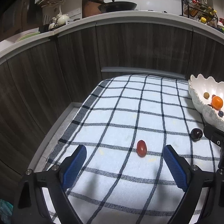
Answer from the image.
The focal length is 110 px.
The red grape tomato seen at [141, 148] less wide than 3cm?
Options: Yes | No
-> Yes
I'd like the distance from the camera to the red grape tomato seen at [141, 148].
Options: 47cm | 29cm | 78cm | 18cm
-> 18cm
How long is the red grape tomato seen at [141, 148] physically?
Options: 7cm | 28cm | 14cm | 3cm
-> 3cm
